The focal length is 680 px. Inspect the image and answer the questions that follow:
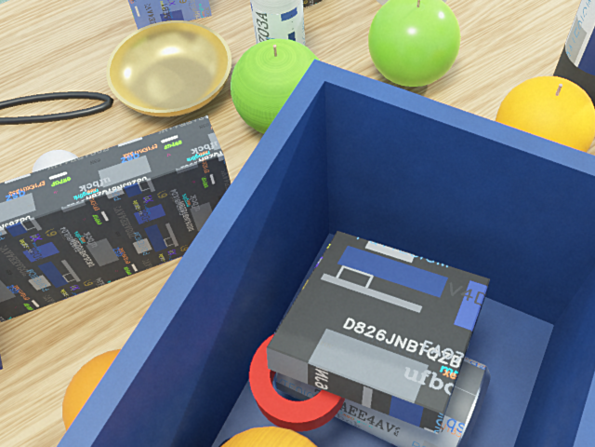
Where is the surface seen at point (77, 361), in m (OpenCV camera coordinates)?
(-0.152, 0.096, 0.476)

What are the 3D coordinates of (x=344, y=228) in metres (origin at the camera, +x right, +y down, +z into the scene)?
(0.035, 0.004, 0.497)

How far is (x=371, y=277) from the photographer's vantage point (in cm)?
38.5

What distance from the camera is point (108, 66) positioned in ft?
1.91

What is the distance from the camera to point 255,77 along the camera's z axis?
514 millimetres

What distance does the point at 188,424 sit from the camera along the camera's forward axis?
378 mm

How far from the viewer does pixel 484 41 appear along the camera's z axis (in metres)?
0.61

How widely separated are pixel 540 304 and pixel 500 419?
0.08 meters

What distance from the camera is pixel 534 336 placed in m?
0.46

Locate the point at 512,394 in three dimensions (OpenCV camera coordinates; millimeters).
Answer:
(143, 114, 443)

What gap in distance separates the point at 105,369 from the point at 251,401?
0.10m

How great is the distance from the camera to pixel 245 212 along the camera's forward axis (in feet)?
1.11

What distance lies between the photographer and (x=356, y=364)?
343 mm

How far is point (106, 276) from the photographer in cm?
49.6

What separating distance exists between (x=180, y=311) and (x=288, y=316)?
75 millimetres

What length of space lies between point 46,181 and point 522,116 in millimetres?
331

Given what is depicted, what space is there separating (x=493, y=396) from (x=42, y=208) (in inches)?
12.27
